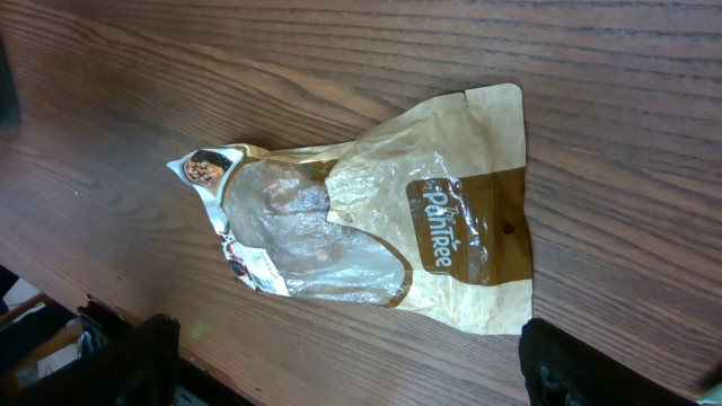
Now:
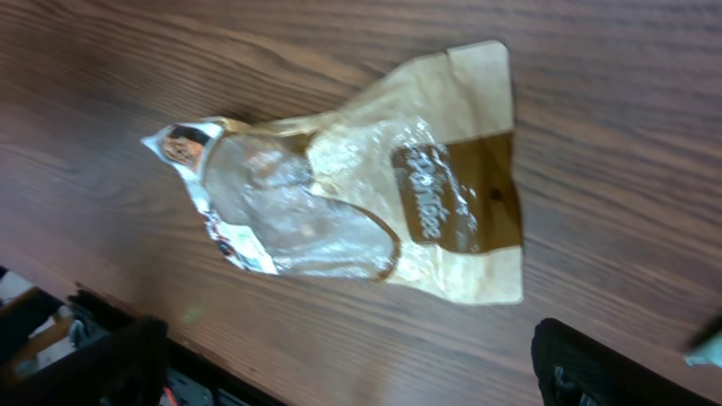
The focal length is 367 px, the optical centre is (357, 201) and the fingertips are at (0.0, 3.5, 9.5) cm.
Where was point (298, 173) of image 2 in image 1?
[316, 200]
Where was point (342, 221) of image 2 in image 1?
[356, 248]
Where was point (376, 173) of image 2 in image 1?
[392, 203]
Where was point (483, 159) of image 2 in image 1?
[496, 194]
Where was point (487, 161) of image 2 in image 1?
[501, 196]
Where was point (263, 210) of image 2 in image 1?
[279, 234]
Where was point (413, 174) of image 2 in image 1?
[428, 206]
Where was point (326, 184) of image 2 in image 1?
[343, 212]
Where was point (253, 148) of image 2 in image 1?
[273, 174]
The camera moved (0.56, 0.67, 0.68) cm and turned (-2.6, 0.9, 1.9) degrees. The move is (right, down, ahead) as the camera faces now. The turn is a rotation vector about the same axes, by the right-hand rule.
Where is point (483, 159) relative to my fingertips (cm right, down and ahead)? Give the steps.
Same point in image 1: (496, 194)
Lens distortion: small
With the camera's turn undone = (496, 194) rotated by (2.6, -0.9, -1.9) degrees = (489, 173)
Parallax in y = 173 − 159 = 14 px
Pixels from centre = 173 − 201 = -28 px
Depth = (focal length × move down − pixels from centre × move ahead) / parallax = (367 × 0.67 − (-28) × 0.68) / 14 = (245.89 − (-19.04)) / 14 = 264.93 / 14 = 18.9 cm
Right of the camera = (x − centre x) × depth / focal length = (483 − 357) × 18.9 / 367 = 6.5 cm
Down from the camera = (y − centre y) × depth / focal length = (159 − 201) × 18.9 / 367 = -2.2 cm
From the fingertips = (right, down, depth) − fingertips = (6.5, -2.2, 18.9) − (0.0, 3.5, 9.5) = (6.5, -5.7, 9.4) cm
Is that point where the fingertips would close? no
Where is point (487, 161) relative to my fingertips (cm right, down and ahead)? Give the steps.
Same point in image 1: (501, 196)
Lens distortion: small
With the camera's turn undone = (501, 196) rotated by (2.6, -0.9, -1.9) degrees = (494, 175)
Parallax in y = 175 − 161 = 14 px
Pixels from centre = 175 − 201 = -26 px
Depth = (focal length × move down − pixels from centre × move ahead) / parallax = (367 × 0.67 − (-26) × 0.68) / 14 = (245.89 − (-17.68)) / 14 = 263.57 / 14 = 18.8 cm
Right of the camera = (x − centre x) × depth / focal length = (487 − 357) × 18.8 / 367 = 6.7 cm
Down from the camera = (y − centre y) × depth / focal length = (161 − 201) × 18.8 / 367 = -2.0 cm
From the fingertips = (right, down, depth) − fingertips = (6.7, -2.0, 18.8) − (0.0, 3.5, 9.5) = (6.7, -5.5, 9.3) cm
Is that point where the fingertips would close? no
